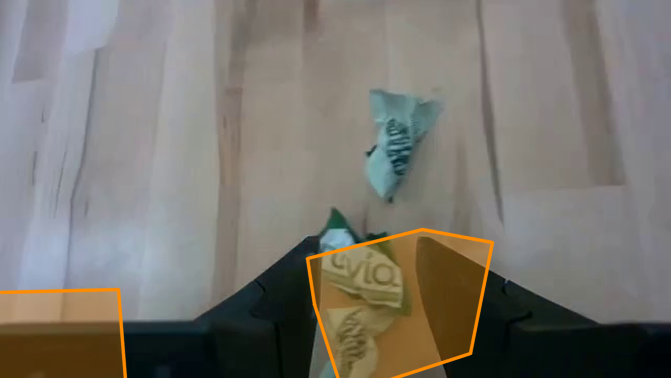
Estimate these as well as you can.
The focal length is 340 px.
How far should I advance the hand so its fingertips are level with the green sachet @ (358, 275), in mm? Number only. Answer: 32
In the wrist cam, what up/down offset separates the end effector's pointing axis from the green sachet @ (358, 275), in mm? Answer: down 30
